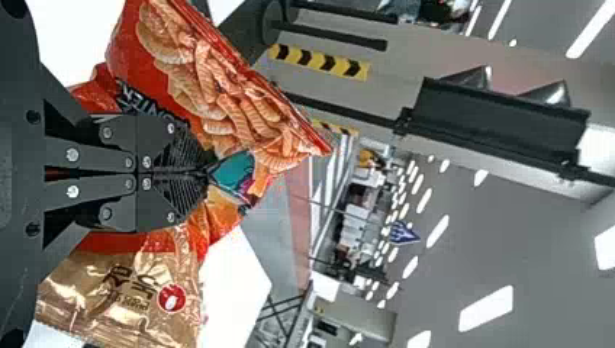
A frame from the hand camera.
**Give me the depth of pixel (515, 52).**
2.40m

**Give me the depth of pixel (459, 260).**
5.05m

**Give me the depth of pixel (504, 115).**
1.56m

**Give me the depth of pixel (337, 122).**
2.72m

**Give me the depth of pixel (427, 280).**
6.37m

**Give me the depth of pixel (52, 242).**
0.14m

